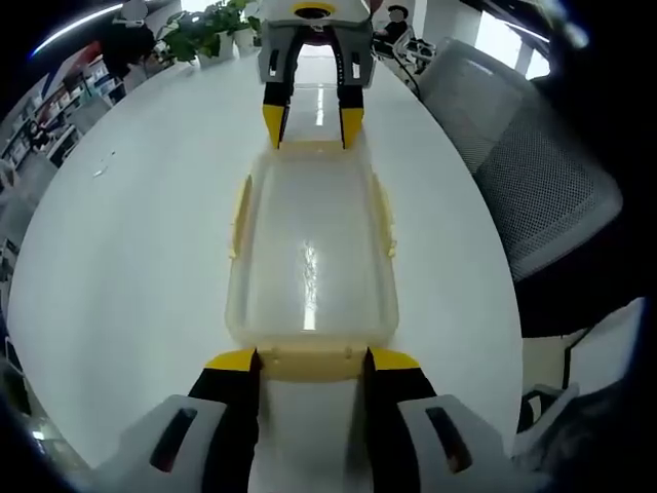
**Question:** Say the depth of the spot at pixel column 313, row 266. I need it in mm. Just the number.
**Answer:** 139

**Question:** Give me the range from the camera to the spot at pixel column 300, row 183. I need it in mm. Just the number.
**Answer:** 173

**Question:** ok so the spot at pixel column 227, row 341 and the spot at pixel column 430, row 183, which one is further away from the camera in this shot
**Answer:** spot at pixel column 430, row 183

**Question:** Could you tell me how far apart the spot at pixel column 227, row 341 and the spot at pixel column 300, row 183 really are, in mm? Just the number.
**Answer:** 132

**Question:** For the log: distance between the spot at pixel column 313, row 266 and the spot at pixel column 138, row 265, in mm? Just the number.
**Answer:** 162

